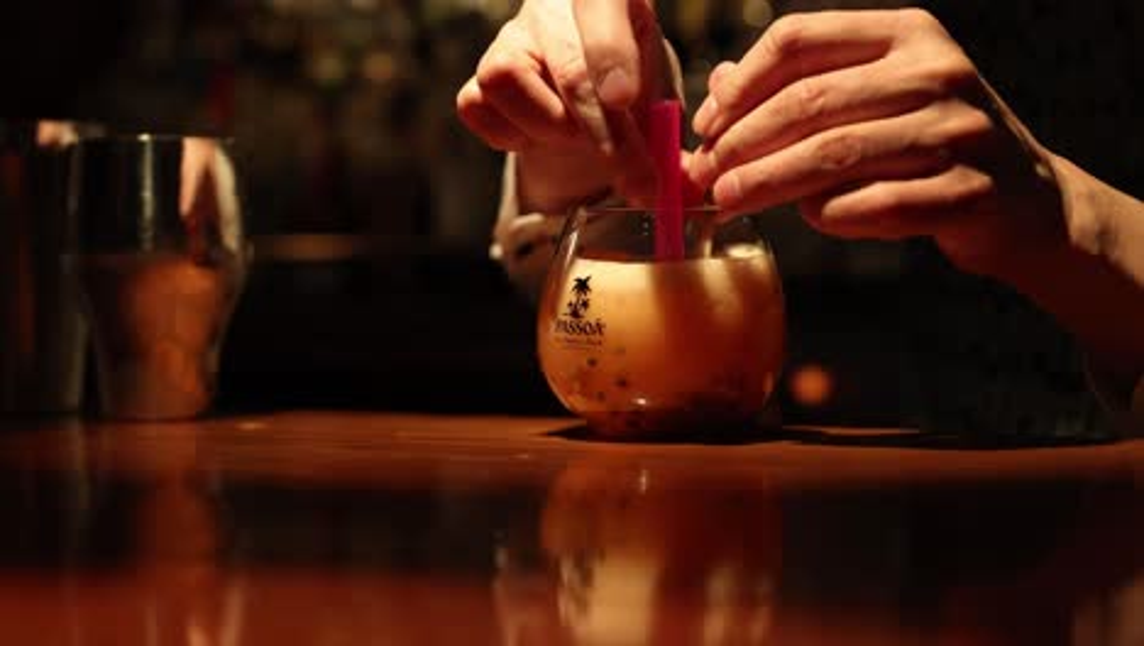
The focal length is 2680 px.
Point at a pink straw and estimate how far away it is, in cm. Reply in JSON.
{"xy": [668, 179], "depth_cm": 99.0}
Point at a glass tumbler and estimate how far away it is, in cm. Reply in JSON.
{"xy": [157, 267], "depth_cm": 112.1}
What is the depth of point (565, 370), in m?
1.016
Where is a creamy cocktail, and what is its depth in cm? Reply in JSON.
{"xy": [663, 338], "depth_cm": 99.0}
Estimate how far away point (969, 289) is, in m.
1.413
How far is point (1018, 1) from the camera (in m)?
1.394
